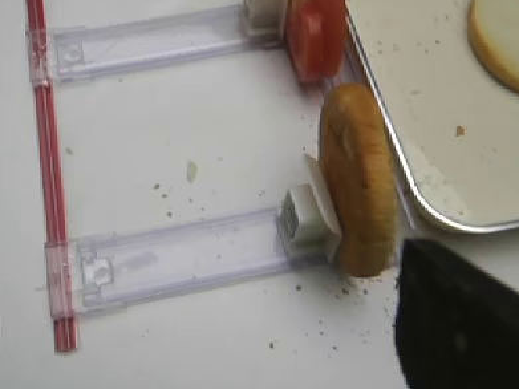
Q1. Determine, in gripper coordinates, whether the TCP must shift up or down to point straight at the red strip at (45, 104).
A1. down

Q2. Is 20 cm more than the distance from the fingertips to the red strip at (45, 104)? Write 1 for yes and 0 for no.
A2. 0

